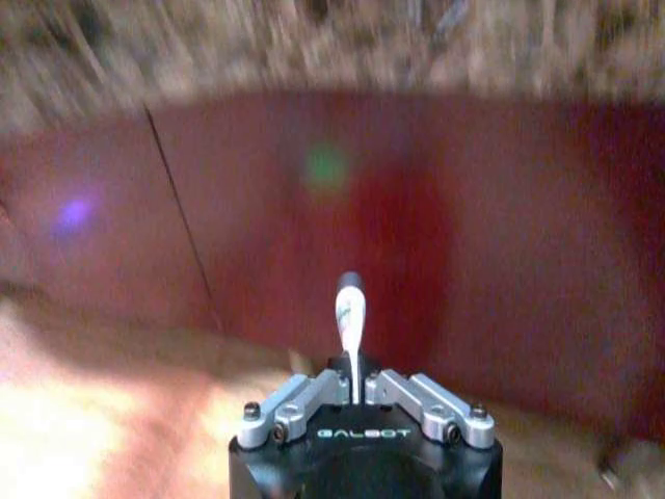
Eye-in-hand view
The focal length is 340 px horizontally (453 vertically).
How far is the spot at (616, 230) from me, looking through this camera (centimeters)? Approximately 32.8 cm.
